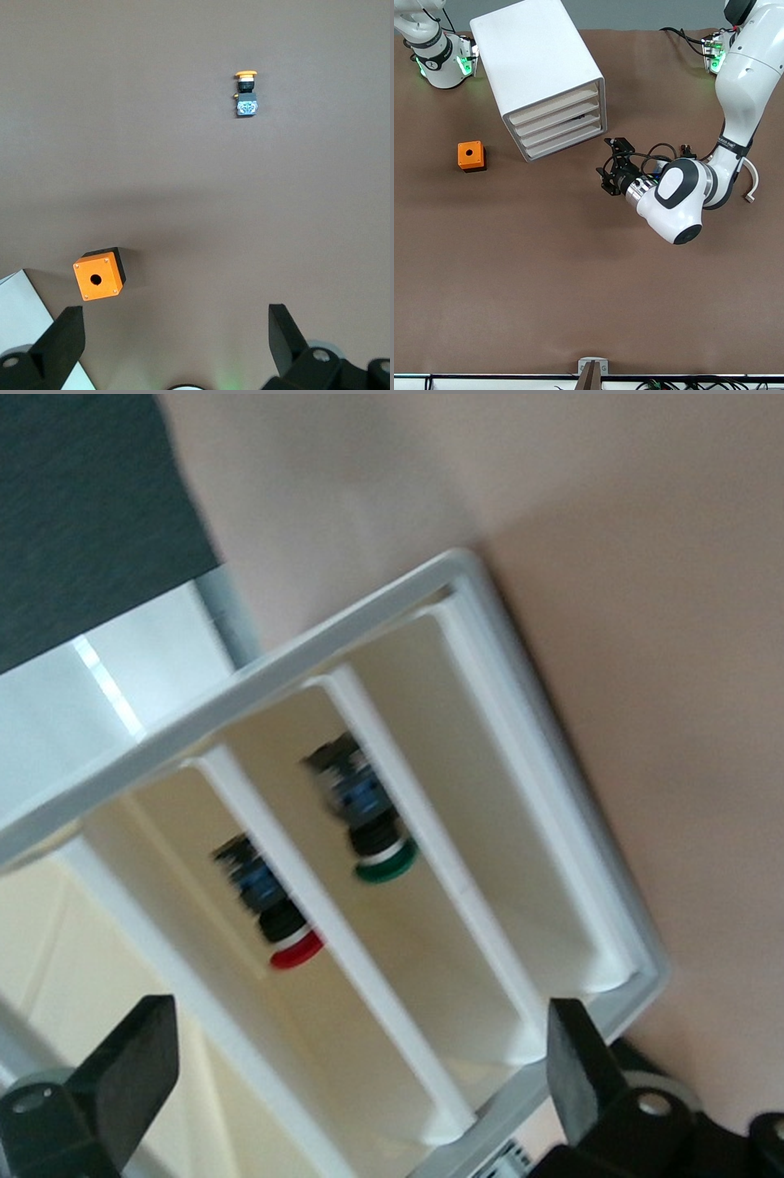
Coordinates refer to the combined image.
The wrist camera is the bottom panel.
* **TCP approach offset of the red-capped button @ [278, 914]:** 0.184 m
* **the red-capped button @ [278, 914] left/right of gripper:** left
